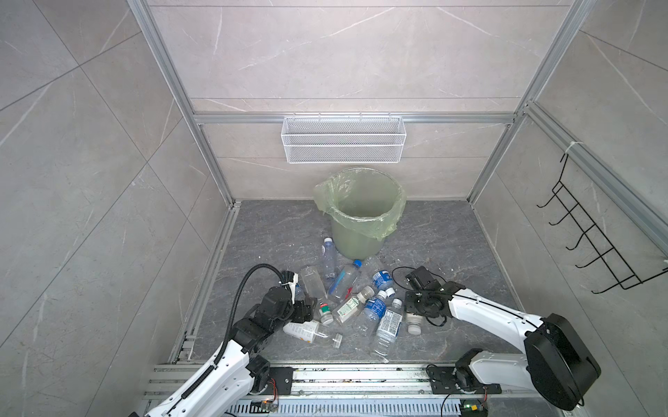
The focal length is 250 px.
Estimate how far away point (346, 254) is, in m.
1.010
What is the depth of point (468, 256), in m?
1.031
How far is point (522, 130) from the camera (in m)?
0.946
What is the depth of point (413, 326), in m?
0.824
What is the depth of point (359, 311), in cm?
85.0
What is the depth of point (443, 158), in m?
1.085
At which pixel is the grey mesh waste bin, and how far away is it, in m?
(355, 244), 0.971 m
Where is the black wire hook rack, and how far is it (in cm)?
(571, 207), 73.9 cm
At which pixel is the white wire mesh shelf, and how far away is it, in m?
(341, 143), 0.953 m
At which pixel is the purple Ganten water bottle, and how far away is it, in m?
(329, 252), 1.028 m
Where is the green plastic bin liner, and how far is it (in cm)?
(363, 198), 101.5 cm
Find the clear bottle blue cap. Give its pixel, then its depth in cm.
(346, 276), 95.7 cm
